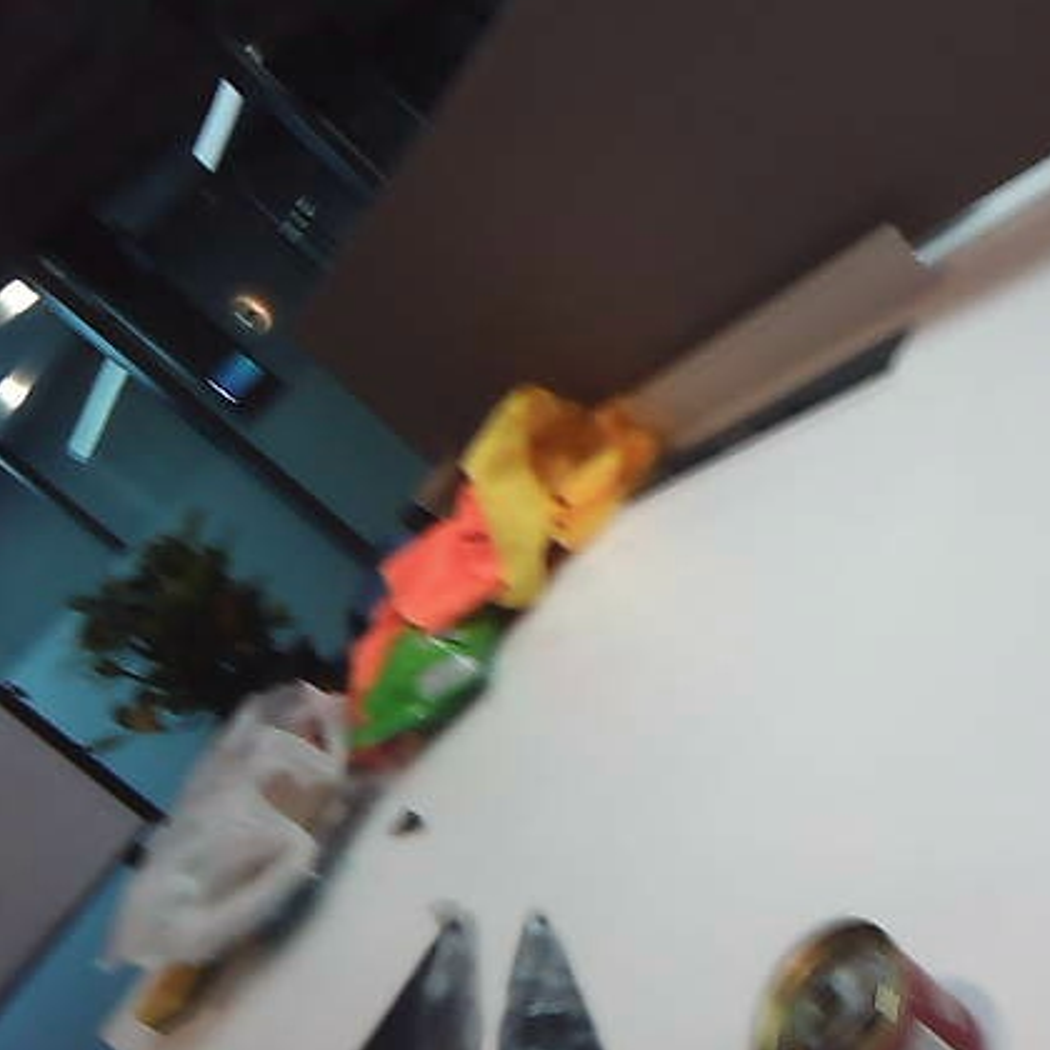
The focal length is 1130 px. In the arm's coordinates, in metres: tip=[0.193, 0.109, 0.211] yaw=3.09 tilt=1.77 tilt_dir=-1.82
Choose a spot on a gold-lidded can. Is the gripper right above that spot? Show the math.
Gold-lidded can: pixel (853, 1018)
Going straight down, the gripper lands: below the picture
Offset right in the picture ≈ -0.052 m
Offset up in the picture ≈ 0.177 m
Picture right, in the arm's axes = (cos(yaw), sin(yaw)) = (cos(3.09), sin(3.09)) = (-0.999, 0.052)
Picture up, in the arm's axes = (-sin(yaw), cos(yaw)) = (-0.052, -0.999)
Move = offset right × picture right + offset up × picture up = -0.052 × (-0.999, 0.052) + 0.177 × (-0.052, -0.999) = (0.043, -0.180) m
Goal = tip + move = (0.193, 0.109) + (0.043, -0.180) = (0.236, -0.071) m
Distance to move = √(0.043² + (-0.180)²) = 0.185 m
Lined up (within 0.02 m)? 0.185 ≥ 0.02, so no
